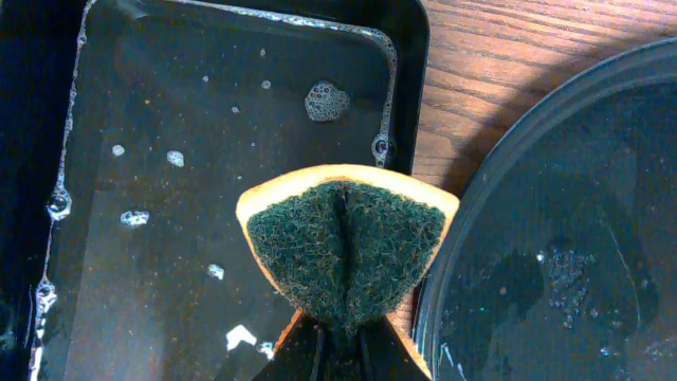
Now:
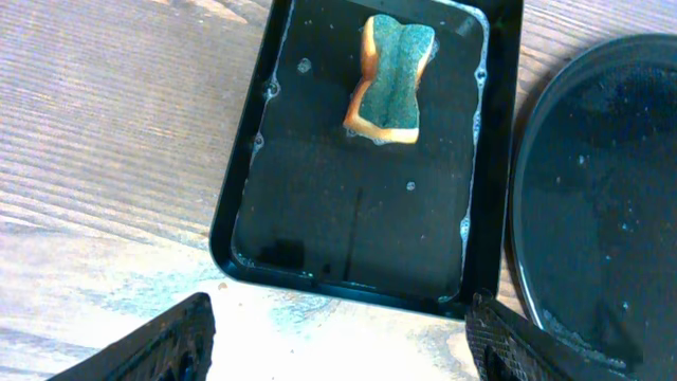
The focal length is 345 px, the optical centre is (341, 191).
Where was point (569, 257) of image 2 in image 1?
out of view
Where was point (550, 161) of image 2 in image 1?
[490, 265]
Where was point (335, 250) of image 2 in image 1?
out of view
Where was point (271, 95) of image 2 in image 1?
[61, 217]
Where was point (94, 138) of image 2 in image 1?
out of view
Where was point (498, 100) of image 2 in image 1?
hidden
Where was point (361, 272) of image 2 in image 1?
out of view
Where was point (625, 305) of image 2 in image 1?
out of view
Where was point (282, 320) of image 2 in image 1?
out of view
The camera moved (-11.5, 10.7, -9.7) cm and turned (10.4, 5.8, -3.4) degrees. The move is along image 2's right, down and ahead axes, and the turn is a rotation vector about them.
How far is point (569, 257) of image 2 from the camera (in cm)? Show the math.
In image 1: out of view, so can't triangulate
Depth by eye ≈ 27.7 cm
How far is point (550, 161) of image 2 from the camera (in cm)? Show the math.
In image 1: (490, 265)
Lens distortion: small
Without the rotation = (490, 265) rotated by (-10.4, -5.8, 3.4) degrees = (451, 338)
Disparity in y = 338 - 161 = 177 px
Pixels from centre = 338 - 191 = 147 px
Depth = (focal length × move down - pixels from centre × move ahead) / disparity = (345 × 10.7 - 147 × (-9.7)) / 177 = (3691.5 - (-1425.9)) / 177 = 5117.4 / 177 = 28.9 cm
